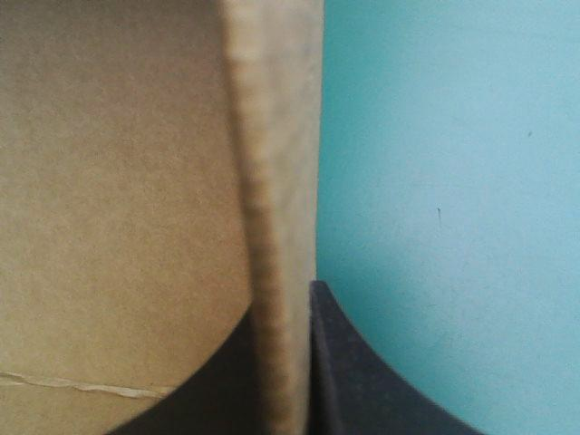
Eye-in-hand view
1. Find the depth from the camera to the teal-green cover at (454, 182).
About 33.7 cm.
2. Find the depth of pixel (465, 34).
About 37.5 cm.
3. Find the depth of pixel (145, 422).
About 6.1 cm.
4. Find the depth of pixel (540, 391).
About 28.1 cm.
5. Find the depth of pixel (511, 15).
About 37.0 cm.
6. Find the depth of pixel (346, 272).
About 33.6 cm.
